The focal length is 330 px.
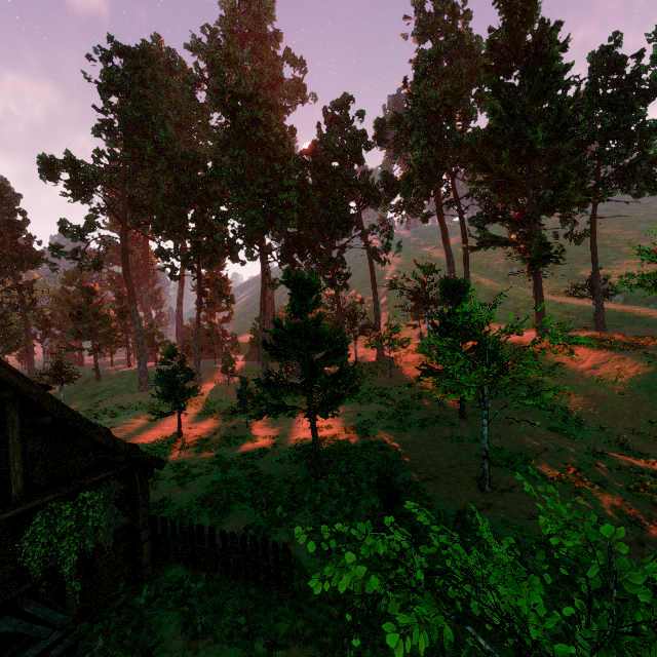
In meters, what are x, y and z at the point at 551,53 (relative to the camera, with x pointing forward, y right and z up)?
(26.41, 17.95, 22.07)

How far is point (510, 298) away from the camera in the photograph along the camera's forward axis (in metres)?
46.3

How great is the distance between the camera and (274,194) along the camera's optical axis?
103 feet

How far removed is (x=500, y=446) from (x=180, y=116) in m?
55.5

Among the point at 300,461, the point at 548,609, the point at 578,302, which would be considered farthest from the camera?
the point at 578,302

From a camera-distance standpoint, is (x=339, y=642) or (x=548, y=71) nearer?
(x=339, y=642)

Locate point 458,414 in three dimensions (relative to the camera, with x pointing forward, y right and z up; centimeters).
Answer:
(2103, 831, -549)

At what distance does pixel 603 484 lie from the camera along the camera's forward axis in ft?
43.0

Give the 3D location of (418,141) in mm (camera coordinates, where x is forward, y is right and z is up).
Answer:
(33094, 9049, 18874)

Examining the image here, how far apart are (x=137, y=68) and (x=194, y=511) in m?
42.5

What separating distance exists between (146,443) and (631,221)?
84.8 meters

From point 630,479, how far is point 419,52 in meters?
48.3

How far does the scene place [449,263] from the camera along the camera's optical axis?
39.8 metres

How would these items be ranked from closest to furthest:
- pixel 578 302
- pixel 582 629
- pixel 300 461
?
1. pixel 582 629
2. pixel 300 461
3. pixel 578 302

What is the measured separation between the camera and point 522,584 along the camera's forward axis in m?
4.48

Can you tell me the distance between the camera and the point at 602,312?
29.4 metres

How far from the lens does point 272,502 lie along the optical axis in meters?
12.8

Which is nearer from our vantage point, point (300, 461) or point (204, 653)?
point (204, 653)

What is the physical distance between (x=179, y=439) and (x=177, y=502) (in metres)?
8.20

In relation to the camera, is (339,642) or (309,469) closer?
(339,642)

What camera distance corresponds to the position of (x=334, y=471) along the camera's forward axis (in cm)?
1416

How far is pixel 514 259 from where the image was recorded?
59.7 m

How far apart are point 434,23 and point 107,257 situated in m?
66.5
